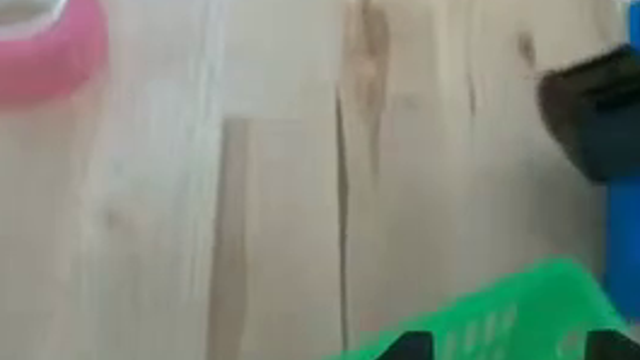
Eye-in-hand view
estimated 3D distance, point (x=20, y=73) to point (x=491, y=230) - 176 mm.
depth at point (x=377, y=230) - 286 mm.
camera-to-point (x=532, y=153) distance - 308 mm.
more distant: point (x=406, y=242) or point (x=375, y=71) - Point (x=375, y=71).
